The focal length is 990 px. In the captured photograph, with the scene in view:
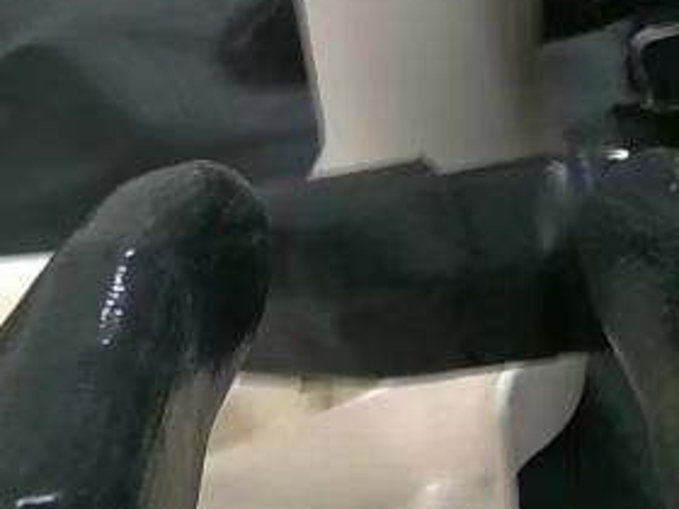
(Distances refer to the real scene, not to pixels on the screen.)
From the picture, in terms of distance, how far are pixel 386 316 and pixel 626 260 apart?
0.031 metres

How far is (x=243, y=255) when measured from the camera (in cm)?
9.3

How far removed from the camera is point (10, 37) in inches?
13.41

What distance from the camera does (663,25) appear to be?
0.124 meters

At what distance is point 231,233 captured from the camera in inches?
3.55

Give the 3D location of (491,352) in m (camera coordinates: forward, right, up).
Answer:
(0.110, 0.017, -0.011)

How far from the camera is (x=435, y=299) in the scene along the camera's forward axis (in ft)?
0.352

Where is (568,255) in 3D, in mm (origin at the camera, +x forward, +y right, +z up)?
(103, 24, 0)

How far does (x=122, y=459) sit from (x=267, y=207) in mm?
54

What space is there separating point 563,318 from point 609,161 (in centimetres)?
1.7

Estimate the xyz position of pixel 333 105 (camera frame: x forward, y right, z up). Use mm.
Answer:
(170, -1, 26)

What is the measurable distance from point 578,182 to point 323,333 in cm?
3.2

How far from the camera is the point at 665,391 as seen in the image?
0.080m

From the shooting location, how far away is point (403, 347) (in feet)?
0.364

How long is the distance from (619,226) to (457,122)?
74mm

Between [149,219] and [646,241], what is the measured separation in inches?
1.62

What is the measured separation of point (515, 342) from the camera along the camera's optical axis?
0.109 meters

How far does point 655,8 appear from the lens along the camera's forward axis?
4.96 inches
